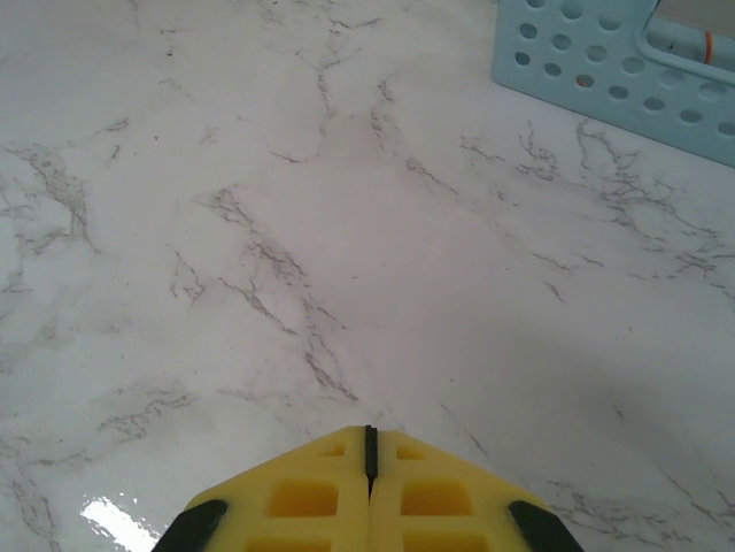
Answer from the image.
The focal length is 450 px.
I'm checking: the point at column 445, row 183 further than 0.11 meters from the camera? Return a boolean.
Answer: true
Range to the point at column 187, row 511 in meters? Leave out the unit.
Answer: 0.062
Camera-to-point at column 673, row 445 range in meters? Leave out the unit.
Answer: 0.164
